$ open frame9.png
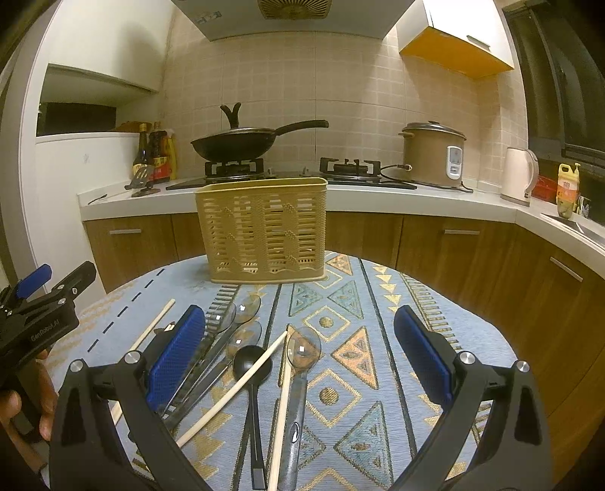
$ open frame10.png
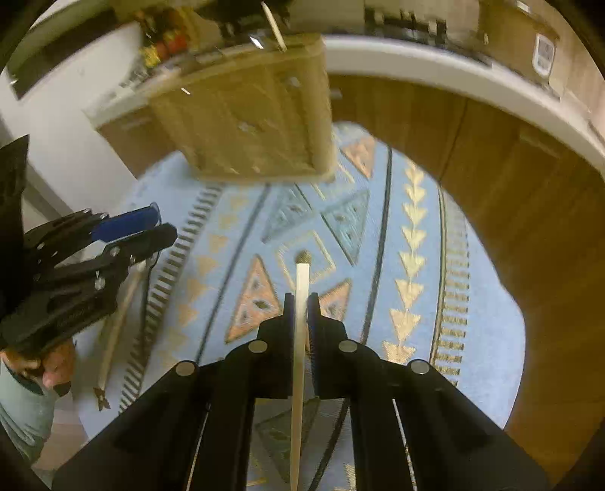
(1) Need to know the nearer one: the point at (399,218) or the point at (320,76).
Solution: The closer one is the point at (320,76).
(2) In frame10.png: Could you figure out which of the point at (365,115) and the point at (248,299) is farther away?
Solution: That would be the point at (365,115).
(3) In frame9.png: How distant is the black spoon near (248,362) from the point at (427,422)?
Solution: Approximately 17.1 cm.
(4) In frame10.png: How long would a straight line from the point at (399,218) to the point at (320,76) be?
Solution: I get 15.4 cm.
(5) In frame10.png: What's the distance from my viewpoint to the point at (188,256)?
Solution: Roughly 23.8 cm.
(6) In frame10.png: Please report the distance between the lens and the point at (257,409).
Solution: About 15.5 cm.
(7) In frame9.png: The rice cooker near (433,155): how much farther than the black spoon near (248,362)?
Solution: Around 50.0 cm, I think.
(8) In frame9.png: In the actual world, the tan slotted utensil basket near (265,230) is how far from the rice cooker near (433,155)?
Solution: The distance is about 71.6 cm.
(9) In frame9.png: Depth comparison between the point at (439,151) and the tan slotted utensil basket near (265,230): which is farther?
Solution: The point at (439,151).
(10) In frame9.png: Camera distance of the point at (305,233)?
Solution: Roughly 32.3 cm.
